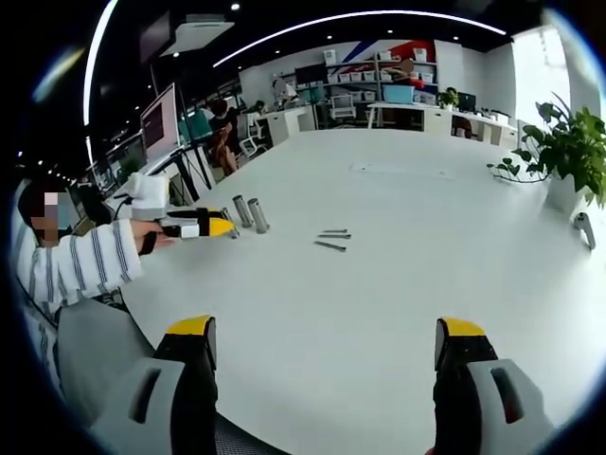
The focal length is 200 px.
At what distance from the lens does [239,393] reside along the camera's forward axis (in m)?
0.151

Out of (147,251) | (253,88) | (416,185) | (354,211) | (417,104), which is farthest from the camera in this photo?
(253,88)

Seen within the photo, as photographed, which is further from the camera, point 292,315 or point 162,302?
point 162,302

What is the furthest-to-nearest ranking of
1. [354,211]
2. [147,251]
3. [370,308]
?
[354,211]
[147,251]
[370,308]

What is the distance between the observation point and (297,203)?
1.398 feet

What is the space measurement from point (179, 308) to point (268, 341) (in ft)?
0.552

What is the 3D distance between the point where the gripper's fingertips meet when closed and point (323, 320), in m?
0.097

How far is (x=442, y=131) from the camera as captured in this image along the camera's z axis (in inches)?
82.49

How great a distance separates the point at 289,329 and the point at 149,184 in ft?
0.961

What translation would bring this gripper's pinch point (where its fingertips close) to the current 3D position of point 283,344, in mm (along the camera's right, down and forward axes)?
(-39, 63, 72)

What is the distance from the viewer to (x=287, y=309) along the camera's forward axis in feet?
0.766

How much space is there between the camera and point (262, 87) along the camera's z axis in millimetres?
4662

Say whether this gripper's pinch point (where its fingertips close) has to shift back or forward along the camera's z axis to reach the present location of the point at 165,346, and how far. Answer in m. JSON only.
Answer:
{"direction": "back", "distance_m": 0.063}

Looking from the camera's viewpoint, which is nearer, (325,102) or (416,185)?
(416,185)

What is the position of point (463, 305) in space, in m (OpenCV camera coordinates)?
(0.181, 0.090, 0.185)

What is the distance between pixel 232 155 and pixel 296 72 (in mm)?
2643

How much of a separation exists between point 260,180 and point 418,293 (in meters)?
0.508

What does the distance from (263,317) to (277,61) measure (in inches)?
251.50

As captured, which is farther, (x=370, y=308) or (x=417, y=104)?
(x=417, y=104)

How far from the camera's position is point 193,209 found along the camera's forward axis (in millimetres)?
311

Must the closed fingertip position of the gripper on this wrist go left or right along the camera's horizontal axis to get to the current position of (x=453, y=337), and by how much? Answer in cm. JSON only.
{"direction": "right", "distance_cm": 6.7}

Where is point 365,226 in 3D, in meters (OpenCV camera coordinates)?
(0.085, -0.010, 0.333)

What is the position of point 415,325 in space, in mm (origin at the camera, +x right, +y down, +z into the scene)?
(110, 104, 186)

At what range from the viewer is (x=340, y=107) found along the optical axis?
3.981 m

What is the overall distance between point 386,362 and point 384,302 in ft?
0.242

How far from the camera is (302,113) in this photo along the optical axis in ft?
11.186

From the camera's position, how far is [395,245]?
28.7 centimetres
